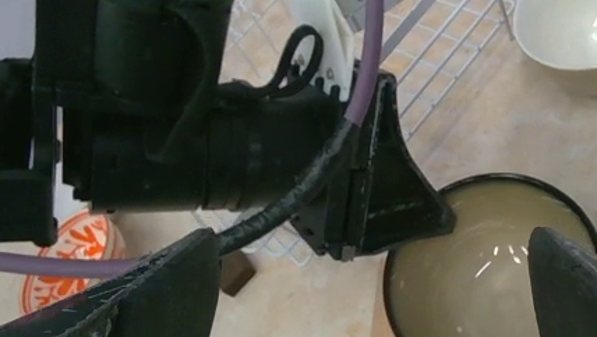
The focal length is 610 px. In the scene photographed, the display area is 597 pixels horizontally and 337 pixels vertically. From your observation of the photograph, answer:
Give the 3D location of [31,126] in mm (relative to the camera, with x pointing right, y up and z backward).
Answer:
(-108, 18, -266)

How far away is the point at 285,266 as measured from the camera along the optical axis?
511 millimetres

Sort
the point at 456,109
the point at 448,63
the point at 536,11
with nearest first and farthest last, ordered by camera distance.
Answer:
the point at 536,11 → the point at 456,109 → the point at 448,63

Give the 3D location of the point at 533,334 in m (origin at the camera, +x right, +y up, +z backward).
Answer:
(0.141, -0.100, -0.346)

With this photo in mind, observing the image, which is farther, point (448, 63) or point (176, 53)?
point (448, 63)

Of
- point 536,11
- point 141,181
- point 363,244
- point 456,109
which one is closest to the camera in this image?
point 141,181

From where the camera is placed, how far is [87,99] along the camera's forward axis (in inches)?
9.29

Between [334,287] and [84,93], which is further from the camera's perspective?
[334,287]

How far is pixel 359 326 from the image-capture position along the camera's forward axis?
438 millimetres

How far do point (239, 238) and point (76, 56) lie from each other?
0.090m

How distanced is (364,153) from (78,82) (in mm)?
130

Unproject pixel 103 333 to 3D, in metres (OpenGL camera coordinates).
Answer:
(-0.027, -0.024, -0.092)

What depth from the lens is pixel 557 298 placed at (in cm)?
11.8

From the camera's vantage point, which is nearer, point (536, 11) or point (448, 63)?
point (536, 11)

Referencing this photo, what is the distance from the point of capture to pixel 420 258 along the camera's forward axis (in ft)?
1.209

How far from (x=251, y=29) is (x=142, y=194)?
19.92 inches

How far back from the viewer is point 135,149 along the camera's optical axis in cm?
25.7

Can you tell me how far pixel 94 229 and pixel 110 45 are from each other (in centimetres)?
44.3

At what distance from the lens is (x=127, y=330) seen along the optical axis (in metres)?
0.099

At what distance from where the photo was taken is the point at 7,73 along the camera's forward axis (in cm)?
27.4

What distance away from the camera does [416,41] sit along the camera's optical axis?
1.826 ft

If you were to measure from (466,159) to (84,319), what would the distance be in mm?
395

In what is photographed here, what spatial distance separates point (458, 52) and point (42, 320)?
474 millimetres
